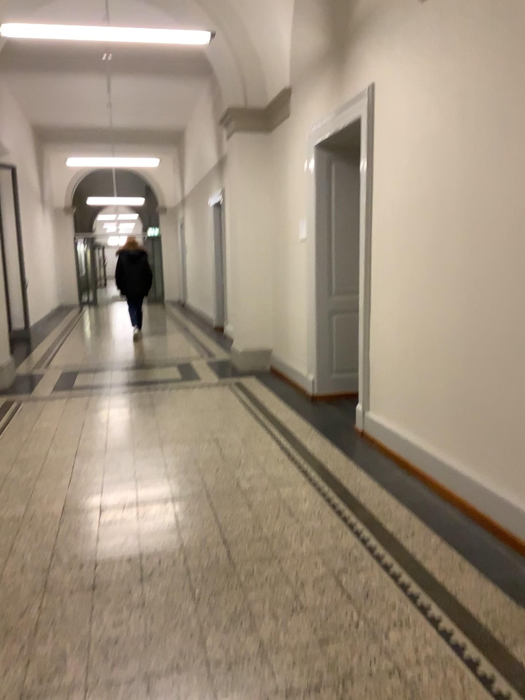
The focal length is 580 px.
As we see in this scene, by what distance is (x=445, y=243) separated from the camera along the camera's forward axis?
317 cm

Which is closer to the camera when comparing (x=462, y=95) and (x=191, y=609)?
(x=191, y=609)

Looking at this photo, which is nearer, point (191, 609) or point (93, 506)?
point (191, 609)

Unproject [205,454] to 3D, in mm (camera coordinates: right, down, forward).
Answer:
(-384, 761, 3971)

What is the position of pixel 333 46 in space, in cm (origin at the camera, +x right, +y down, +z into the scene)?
(60, -245, 482)

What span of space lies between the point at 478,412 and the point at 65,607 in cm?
210

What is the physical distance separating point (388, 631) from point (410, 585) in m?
0.33

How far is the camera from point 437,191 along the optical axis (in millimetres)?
3225

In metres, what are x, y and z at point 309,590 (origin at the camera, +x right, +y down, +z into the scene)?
(0.19, 1.01, 2.37)

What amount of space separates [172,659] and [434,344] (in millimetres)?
2133

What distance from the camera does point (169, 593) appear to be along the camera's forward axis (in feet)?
7.82

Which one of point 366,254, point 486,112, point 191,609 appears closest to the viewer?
point 191,609

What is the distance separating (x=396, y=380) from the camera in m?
3.84

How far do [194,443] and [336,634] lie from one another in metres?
2.25

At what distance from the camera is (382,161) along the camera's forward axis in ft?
12.6

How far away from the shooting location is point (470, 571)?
2477mm

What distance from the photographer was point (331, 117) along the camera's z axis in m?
4.60

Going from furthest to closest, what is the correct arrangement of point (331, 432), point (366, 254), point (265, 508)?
point (331, 432), point (366, 254), point (265, 508)

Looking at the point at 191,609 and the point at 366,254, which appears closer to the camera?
the point at 191,609

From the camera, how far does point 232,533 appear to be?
9.45 ft

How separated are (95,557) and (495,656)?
1.70 m

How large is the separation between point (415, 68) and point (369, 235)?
1.04 metres

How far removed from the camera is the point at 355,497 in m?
3.21
